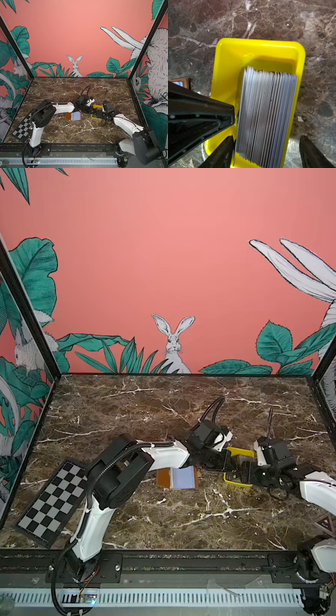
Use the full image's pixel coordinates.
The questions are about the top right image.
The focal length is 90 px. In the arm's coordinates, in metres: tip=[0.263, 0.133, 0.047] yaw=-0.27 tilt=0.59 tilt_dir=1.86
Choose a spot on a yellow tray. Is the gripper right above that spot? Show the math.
Yellow tray: pixel (257, 42)
Spot straight below the gripper: (264, 141)
Offset right in the image ≈ -0.005 m
Offset up in the image ≈ 0.091 m
Image right, in the arm's axes = (cos(yaw), sin(yaw)) = (cos(-0.27), sin(-0.27)) = (0.964, -0.267)
Image up, in the arm's axes = (-sin(yaw), cos(yaw)) = (0.267, 0.964)
Move = offset right · image right + offset up · image up = -0.005 · (0.964, -0.267) + 0.091 · (0.267, 0.964) = (0.019, 0.089) m
New position = tip + move = (0.263, 0.133) + (0.019, 0.089) = (0.282, 0.222) m
Length of the move = √(0.019² + 0.089²) = 0.091 m
Lined up (within 0.02 m)? 0.091 ≥ 0.02, so no
